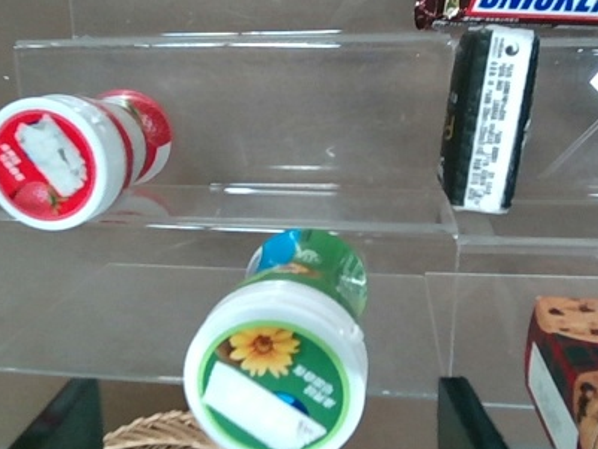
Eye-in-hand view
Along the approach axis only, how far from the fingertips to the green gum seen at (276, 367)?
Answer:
0.4 inches.
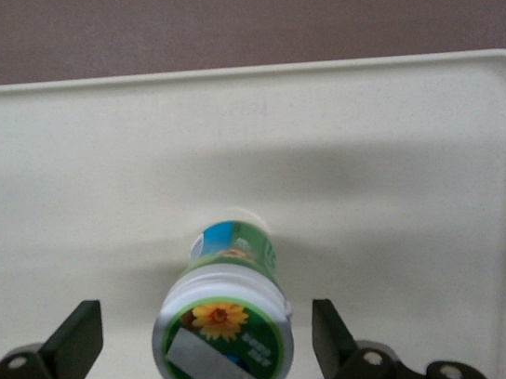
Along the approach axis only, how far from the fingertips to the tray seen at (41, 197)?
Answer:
2.6 inches.
